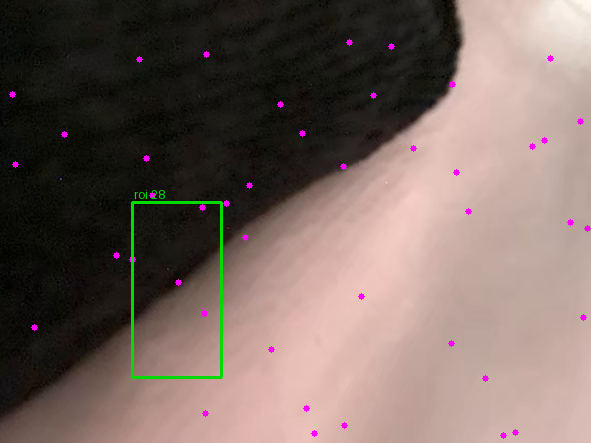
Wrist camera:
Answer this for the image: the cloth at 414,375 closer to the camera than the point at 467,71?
yes
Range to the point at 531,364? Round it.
8 cm
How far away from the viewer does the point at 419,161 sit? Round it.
9 cm
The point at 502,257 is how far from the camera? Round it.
8 cm
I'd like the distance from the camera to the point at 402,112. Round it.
8 cm
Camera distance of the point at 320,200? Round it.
8 cm
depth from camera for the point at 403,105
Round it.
8 cm
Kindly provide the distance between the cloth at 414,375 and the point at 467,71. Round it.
5 cm
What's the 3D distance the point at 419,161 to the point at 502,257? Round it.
2 cm
